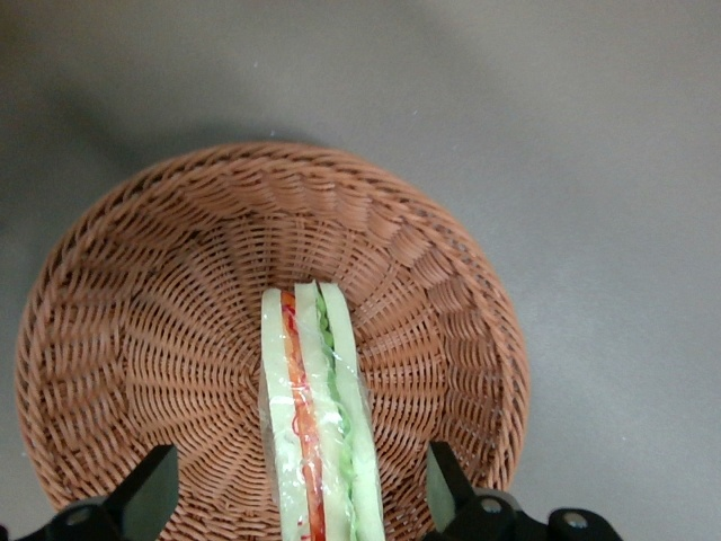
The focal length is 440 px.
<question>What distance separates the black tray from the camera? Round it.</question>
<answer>Not in frame</answer>
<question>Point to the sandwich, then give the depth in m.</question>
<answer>317,417, 0.21 metres</answer>
